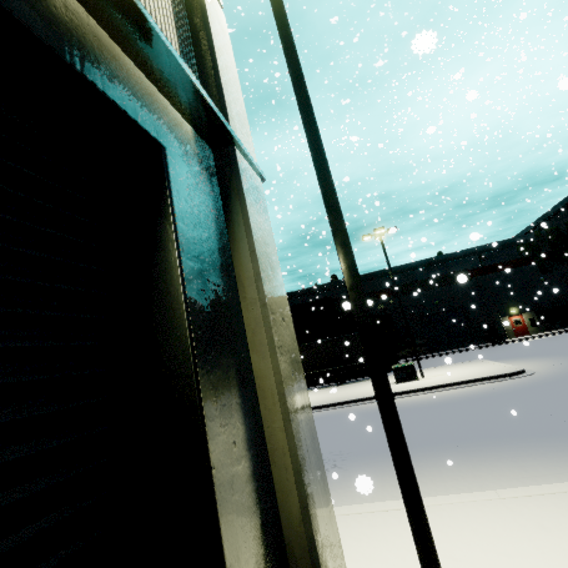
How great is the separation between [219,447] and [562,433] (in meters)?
11.8

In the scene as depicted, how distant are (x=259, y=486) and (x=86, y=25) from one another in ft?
9.85

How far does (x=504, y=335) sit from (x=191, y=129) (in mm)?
51563

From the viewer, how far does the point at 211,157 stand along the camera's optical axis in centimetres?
355

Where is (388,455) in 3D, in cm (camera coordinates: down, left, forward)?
(474, -288, 1223)

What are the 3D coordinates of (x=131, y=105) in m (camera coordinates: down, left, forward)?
(-1.07, 0.92, 2.22)

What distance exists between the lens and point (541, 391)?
1707 centimetres

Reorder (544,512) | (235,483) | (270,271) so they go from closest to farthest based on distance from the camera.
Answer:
(235,483) < (270,271) < (544,512)

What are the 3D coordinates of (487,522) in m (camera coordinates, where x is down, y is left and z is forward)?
(3.48, -2.97, 6.65)

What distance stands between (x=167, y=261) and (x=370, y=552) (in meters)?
5.91

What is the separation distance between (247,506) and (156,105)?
265 centimetres

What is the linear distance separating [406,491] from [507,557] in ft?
8.24

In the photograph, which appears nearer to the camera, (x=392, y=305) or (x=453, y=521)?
(x=453, y=521)

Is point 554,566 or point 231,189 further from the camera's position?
point 554,566

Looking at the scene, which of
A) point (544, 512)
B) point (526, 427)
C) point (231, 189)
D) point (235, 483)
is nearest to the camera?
point (235, 483)

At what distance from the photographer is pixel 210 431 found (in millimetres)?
2319

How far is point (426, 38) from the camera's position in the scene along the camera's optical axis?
4.16ft

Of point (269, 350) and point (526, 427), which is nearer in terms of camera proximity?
point (269, 350)

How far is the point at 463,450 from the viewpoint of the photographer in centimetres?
1140

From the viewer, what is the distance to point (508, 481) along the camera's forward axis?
28.9 ft

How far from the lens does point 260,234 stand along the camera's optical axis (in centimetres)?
377

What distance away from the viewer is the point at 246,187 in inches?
145

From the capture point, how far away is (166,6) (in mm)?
3288
